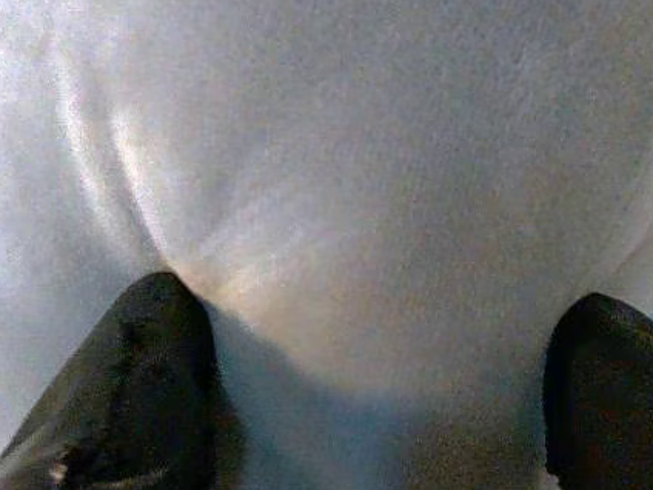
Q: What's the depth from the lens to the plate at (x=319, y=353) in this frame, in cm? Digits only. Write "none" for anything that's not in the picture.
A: none
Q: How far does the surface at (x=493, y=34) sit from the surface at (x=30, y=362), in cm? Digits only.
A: 9
